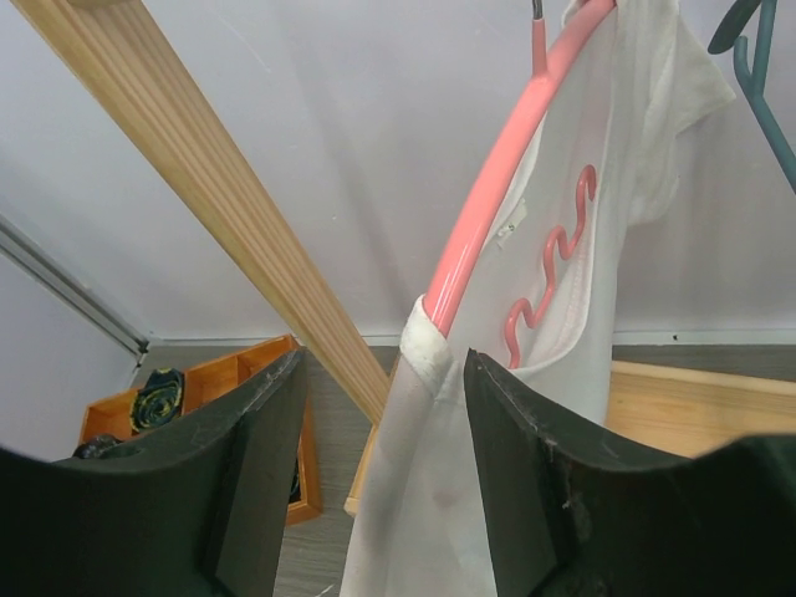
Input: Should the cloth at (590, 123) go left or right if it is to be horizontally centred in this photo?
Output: Left
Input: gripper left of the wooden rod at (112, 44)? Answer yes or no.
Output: No
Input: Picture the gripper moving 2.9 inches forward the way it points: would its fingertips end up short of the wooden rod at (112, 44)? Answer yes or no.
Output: Yes
